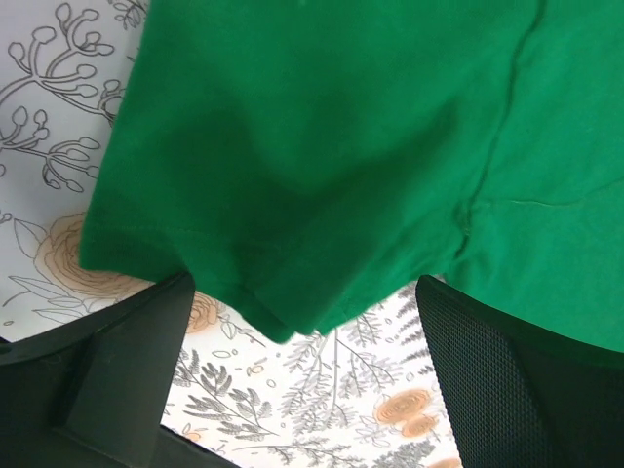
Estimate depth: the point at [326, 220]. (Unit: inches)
The distance from the camera to the point at [326, 220] is 5.6 inches.
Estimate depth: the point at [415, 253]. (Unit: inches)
The distance from the camera to the point at [415, 253] is 6.3 inches.
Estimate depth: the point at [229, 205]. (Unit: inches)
The distance from the camera to the point at [229, 205] is 5.3 inches.
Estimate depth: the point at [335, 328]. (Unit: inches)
The distance from the camera to the point at [335, 328] is 7.5 inches.
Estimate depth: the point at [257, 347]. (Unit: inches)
The distance from the camera to the point at [257, 347] is 7.3 inches.
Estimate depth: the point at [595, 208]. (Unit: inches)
The distance from the camera to the point at [595, 208] is 7.2 inches.
